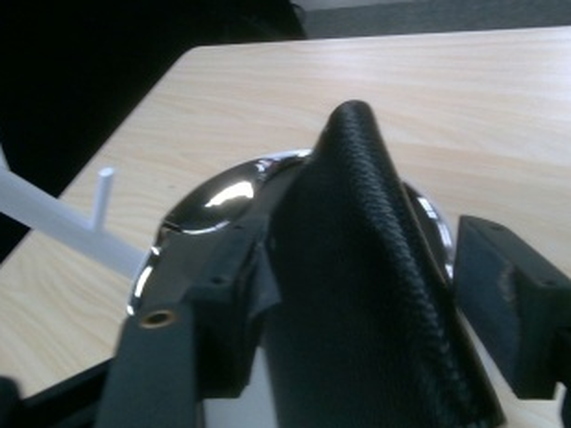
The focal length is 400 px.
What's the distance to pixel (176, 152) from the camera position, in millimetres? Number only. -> 418
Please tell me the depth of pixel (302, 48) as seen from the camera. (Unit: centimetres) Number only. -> 41.6
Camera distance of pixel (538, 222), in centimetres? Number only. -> 20.3
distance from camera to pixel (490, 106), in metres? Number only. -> 0.260
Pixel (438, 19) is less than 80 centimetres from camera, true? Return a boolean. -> False
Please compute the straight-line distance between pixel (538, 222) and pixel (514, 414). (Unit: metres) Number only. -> 0.099
